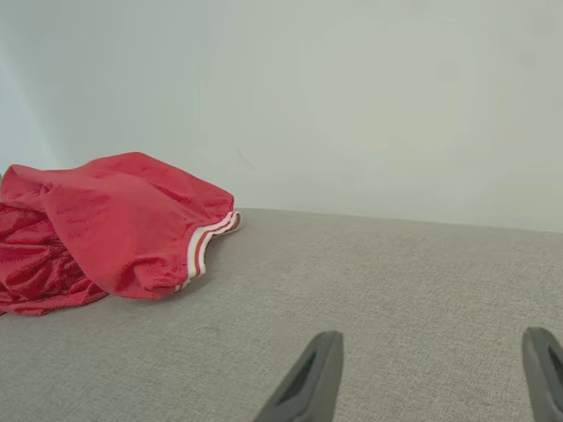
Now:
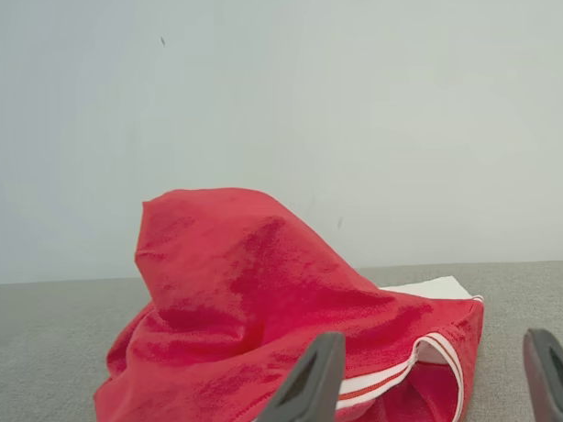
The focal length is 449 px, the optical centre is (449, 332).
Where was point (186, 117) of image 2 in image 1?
[456, 52]
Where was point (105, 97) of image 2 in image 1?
[381, 28]
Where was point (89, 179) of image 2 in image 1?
[351, 114]
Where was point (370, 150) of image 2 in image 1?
out of view
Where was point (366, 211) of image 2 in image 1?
out of view
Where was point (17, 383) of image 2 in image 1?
[304, 314]
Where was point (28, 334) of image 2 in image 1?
[307, 264]
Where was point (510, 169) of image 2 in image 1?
out of view
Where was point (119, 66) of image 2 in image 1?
out of view
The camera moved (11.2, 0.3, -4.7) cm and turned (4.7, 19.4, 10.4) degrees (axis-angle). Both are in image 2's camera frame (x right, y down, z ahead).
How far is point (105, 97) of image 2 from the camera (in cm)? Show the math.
Match in image 1: (381, 28)
Lens distortion: too large to triangulate
Depth by eye ≈ 57.6 cm
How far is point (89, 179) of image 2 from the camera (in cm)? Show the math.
Match in image 1: (351, 114)
Lens distortion: too large to triangulate
Depth by eye ≈ 62.9 cm
